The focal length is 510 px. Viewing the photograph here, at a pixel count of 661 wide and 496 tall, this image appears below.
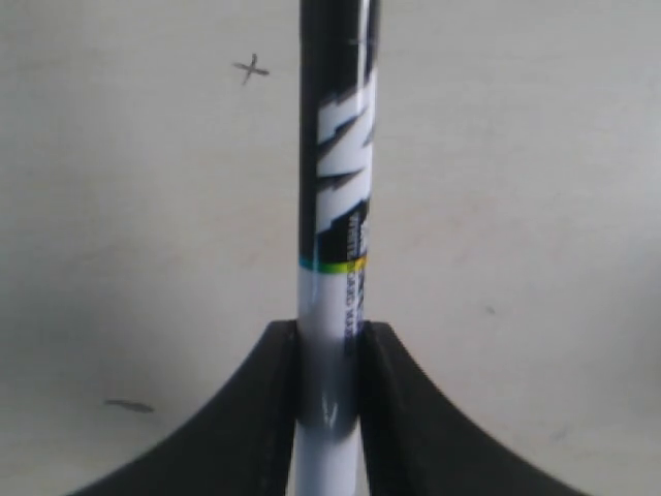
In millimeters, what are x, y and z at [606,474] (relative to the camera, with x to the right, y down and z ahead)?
(97, 87, 179)

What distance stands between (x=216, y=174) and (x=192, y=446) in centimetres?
8.9

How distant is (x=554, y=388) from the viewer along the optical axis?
0.171 m

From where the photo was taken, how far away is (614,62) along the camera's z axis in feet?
0.516

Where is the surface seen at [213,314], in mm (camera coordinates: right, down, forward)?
(-34, 27, 151)

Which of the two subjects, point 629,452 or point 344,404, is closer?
point 344,404

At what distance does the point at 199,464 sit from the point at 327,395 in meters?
0.042

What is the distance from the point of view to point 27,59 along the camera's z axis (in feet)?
0.440

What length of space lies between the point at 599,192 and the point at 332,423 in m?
0.115

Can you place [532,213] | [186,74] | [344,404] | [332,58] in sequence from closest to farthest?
[332,58]
[344,404]
[186,74]
[532,213]

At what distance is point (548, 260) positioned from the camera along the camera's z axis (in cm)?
16.4

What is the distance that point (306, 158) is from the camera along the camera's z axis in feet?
0.292

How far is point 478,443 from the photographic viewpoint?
7.1 cm

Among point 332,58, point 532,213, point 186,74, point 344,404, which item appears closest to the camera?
point 332,58

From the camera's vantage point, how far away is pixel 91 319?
0.146 metres

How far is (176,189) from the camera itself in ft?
0.472

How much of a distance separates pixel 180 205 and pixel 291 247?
0.034m

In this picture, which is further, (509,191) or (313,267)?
(509,191)

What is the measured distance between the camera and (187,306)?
0.149 metres

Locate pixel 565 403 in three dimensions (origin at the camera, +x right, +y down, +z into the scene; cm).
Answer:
(7.9, 6.0, 17.2)

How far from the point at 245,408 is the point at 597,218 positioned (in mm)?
134

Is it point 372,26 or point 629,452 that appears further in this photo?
point 629,452

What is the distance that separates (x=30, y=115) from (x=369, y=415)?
0.379 feet
